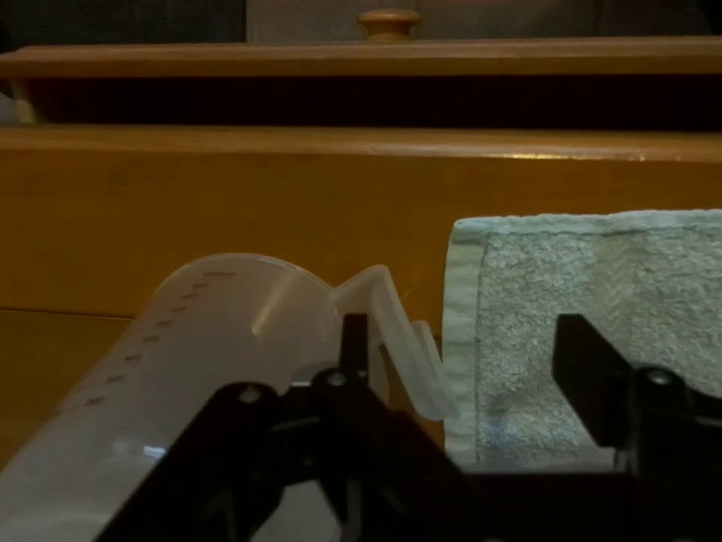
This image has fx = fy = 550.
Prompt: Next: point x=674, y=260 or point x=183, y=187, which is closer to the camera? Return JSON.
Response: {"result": "point x=674, y=260"}

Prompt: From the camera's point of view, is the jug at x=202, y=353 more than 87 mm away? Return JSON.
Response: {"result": true}

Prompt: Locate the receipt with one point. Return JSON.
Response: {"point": null}

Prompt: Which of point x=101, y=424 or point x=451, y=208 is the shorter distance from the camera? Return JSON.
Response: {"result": "point x=101, y=424"}

